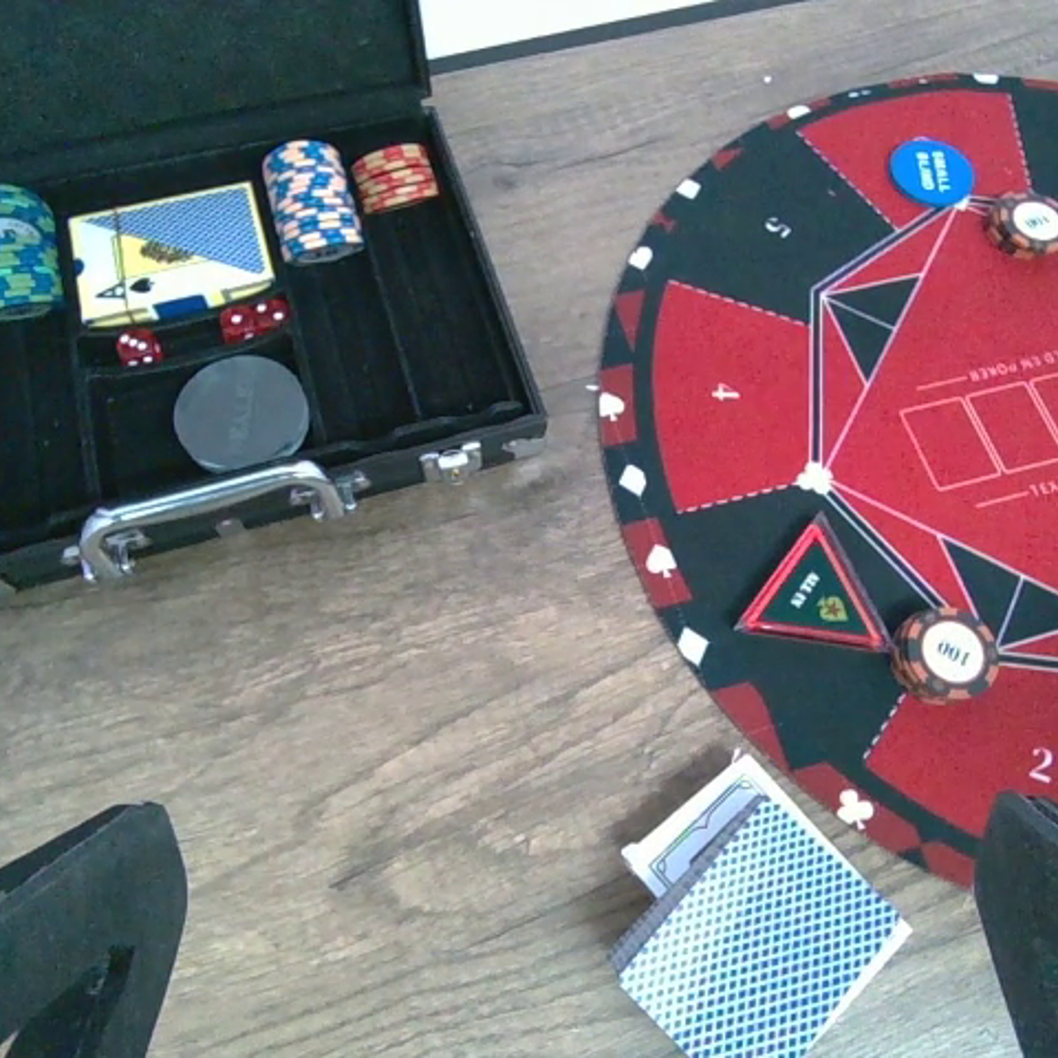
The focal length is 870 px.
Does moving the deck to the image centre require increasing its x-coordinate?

no

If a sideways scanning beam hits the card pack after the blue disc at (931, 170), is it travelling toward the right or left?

left

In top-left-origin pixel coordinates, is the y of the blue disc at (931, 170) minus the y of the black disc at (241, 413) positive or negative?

negative

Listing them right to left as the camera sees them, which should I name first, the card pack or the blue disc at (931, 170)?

the blue disc

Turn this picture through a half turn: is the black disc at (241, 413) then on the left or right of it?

right

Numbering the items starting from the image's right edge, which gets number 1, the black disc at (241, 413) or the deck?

the deck

